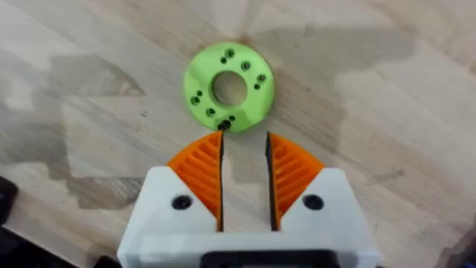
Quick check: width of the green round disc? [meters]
0.086
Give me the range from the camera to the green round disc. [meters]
0.250
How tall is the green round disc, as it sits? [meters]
0.021
